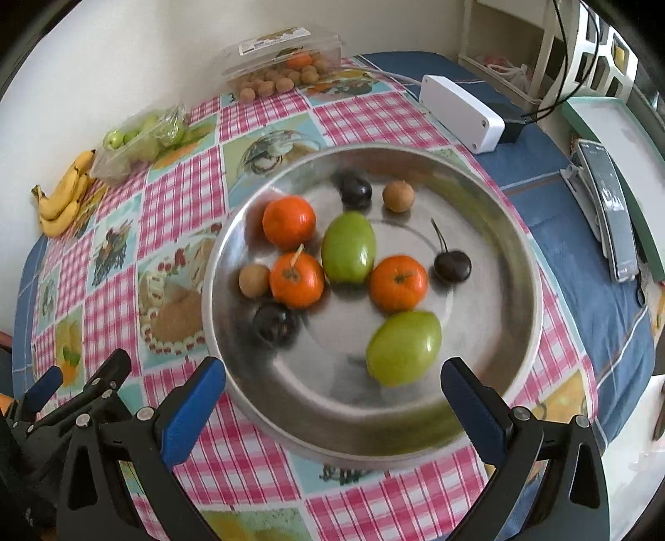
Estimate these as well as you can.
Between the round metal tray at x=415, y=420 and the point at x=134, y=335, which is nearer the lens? The round metal tray at x=415, y=420
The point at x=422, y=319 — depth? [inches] About 5.4 inches
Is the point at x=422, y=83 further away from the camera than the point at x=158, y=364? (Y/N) Y
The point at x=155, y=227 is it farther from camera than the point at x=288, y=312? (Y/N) Y
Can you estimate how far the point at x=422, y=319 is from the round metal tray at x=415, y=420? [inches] About 2.5 inches
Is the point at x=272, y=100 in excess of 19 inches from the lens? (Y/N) N
